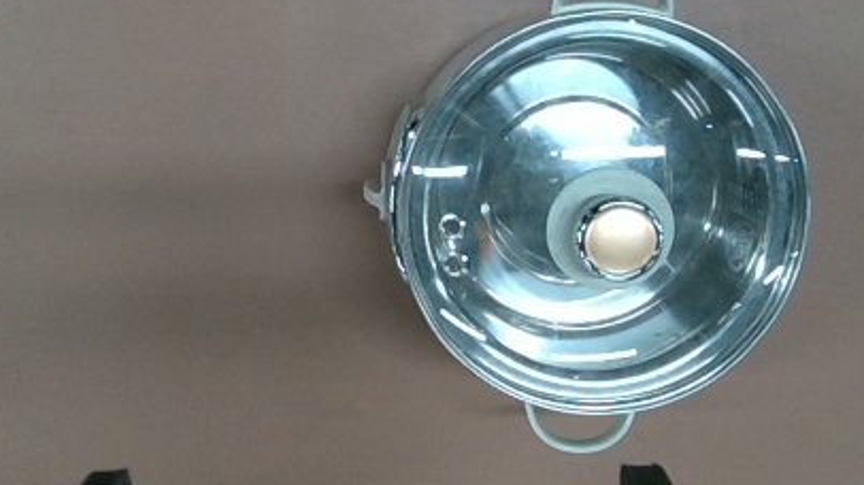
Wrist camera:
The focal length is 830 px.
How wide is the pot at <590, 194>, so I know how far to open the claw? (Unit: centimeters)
24.3 cm, roughly.
